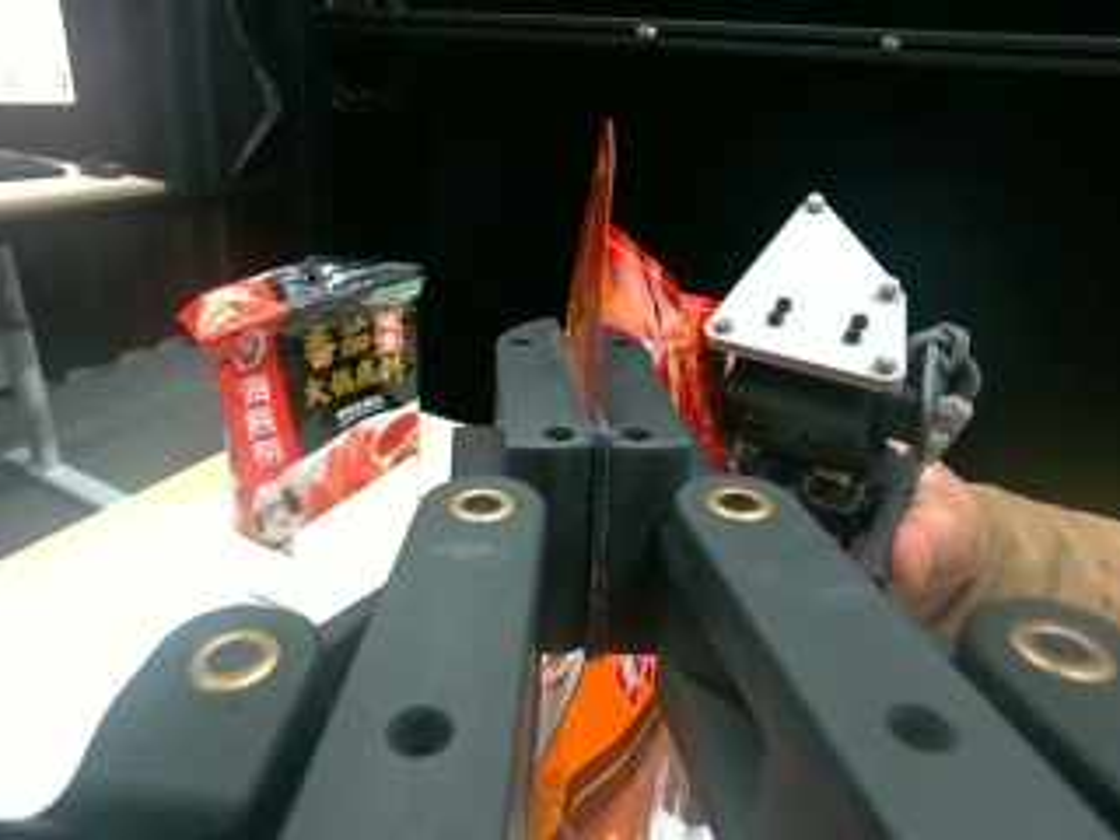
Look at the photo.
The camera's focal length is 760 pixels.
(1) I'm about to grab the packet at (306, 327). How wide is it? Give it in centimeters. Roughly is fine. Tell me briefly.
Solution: Side to side, the width of the packet at (306, 327) is about 13 centimeters.
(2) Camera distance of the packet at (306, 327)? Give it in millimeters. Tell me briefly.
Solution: From the viewpoint of this photo, the packet at (306, 327) is 452 millimeters away.
